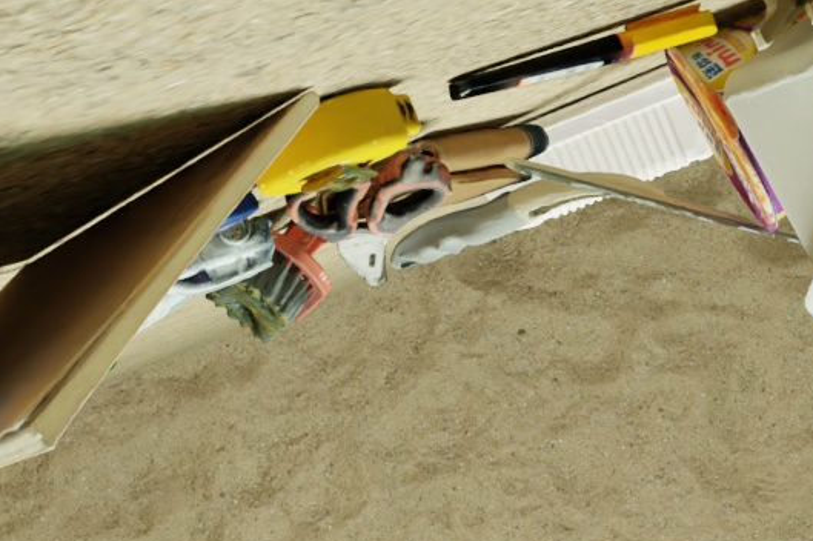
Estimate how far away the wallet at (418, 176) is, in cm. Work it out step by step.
Edges: (307, 231), (539, 126)
Real size ≈ 13.9 cm
Apparent size = sqrt((539 - 307)^2 + (231 - 126)^2) = 255 px
Focal length ≈ 1410 px
Distance = focal length * real size / apparent size = 1410 * 13.9 / 255 = 76.9 cm
